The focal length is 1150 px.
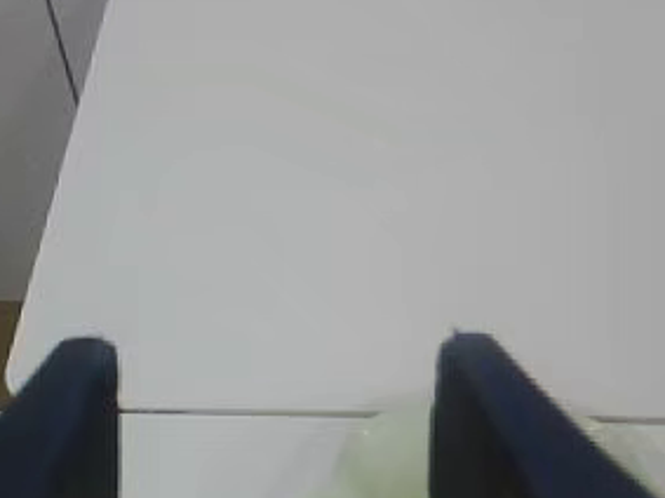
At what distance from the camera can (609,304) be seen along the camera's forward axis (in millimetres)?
809

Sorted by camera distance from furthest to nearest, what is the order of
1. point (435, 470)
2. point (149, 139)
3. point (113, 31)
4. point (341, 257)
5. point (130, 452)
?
point (113, 31)
point (149, 139)
point (341, 257)
point (130, 452)
point (435, 470)

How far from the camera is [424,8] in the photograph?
1019 millimetres

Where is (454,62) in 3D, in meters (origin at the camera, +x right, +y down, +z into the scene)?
(0.103, -0.157, 0.971)

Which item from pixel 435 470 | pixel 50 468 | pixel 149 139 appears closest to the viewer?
pixel 50 468

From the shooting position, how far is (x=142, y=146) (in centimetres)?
92.8

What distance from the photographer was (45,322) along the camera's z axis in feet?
2.700

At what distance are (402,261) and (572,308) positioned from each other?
12.0 centimetres

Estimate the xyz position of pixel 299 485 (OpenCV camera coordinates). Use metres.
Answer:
(-0.021, 0.145, 0.738)

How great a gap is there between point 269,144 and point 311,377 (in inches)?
8.69

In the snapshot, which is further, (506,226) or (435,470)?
(506,226)

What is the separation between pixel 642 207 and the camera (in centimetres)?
85.9

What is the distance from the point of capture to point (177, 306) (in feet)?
2.706

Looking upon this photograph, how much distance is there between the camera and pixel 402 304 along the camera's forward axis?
81.6 cm

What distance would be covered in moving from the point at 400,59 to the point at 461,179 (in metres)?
0.146

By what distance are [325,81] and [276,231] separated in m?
0.168

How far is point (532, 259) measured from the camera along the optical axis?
836 millimetres

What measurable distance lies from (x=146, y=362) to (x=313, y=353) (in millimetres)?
114

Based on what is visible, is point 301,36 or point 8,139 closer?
point 301,36

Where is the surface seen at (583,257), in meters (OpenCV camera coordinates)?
(0.176, 0.004, 0.835)

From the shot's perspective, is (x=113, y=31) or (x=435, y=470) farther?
(x=113, y=31)

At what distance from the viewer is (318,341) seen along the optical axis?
0.800 meters

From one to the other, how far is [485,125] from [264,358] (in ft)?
0.891
